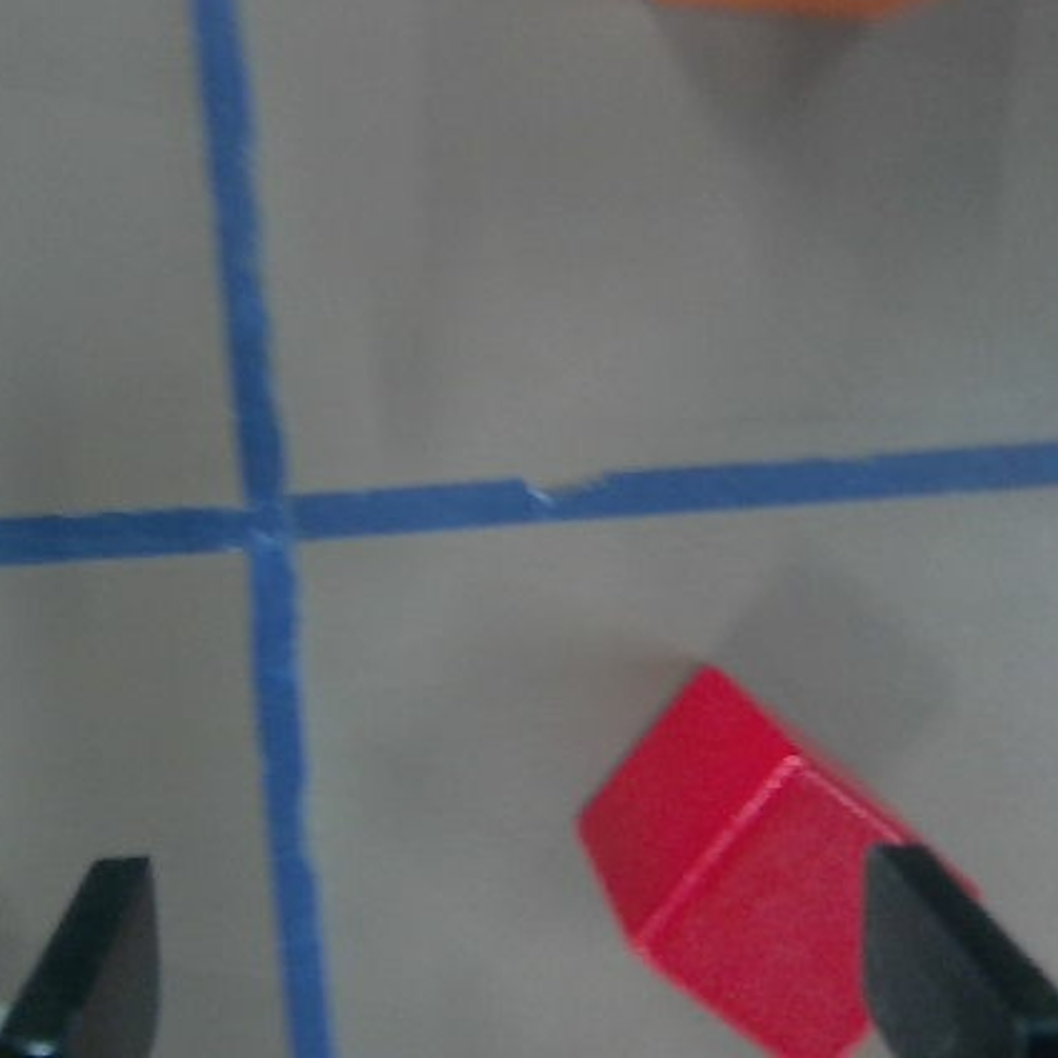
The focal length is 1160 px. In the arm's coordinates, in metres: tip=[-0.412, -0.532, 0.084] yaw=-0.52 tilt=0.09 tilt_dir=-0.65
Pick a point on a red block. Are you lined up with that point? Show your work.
Red block: at (729, 839)
Spot straight below the gripper: (434, 681)
Error right in the image ≈ 0.048 m
Error up in the image ≈ -0.017 m
Image right, in the arm's axes = (cos(yaw), sin(yaw)) = (cos(-0.52), sin(-0.52)) = (0.868, -0.497)
Image up, in the arm's axes = (-sin(yaw), cos(yaw)) = (0.497, 0.868)
Move = error right × image right + error up × image up = 0.048 × (0.868, -0.497) + (-0.017) × (0.497, 0.868) = (0.033, -0.039) m
New position = tip + move = (-0.412, -0.532) + (0.033, -0.039) = (-0.379, -0.571) m
Length of the move = √(0.033² + (-0.039)²) = 0.051 m
Lined up (within 0.02 m)? 0.051 ≥ 0.02, so no
